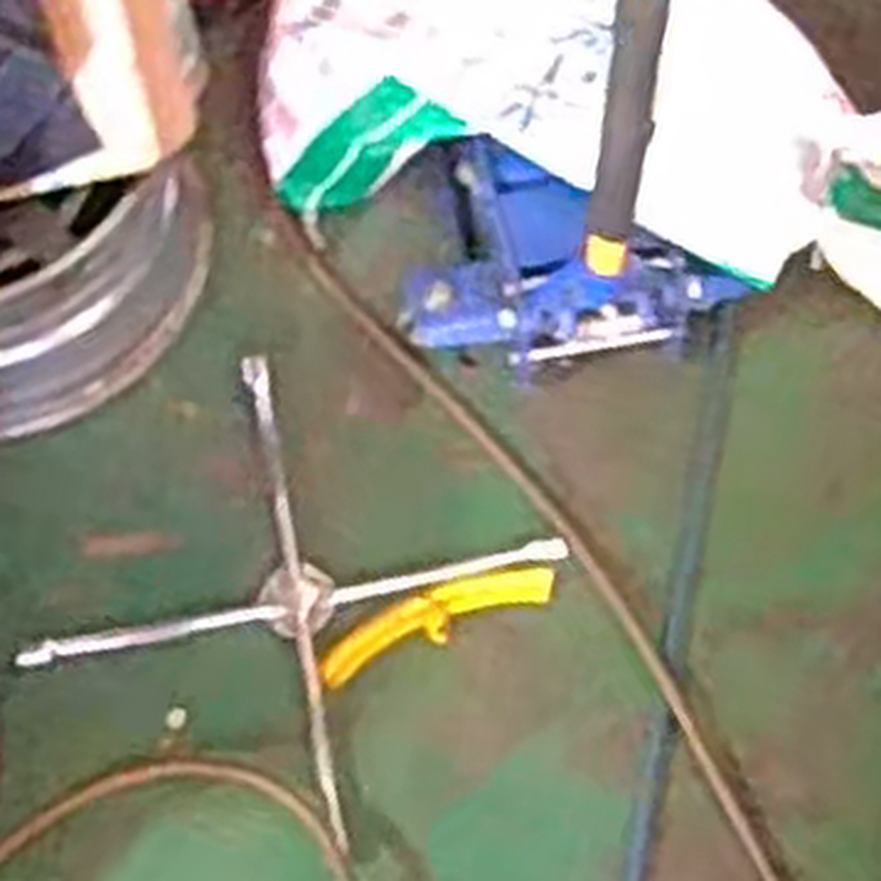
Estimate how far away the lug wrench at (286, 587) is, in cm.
161.5
